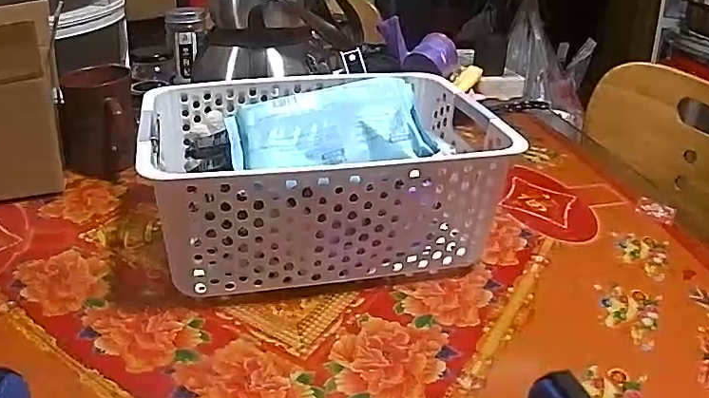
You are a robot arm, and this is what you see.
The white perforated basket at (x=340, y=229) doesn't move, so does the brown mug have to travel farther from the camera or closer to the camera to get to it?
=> Closer
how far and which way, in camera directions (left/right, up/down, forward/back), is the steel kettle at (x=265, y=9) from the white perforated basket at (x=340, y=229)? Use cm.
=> Left 6.0 cm / up 22.7 cm / forward 16.9 cm
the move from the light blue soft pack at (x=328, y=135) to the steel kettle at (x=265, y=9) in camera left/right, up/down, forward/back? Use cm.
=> Left 5.1 cm / up 15.6 cm / forward 16.9 cm
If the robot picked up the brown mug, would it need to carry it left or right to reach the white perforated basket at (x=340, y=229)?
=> Right
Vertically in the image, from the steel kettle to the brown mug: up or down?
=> Down
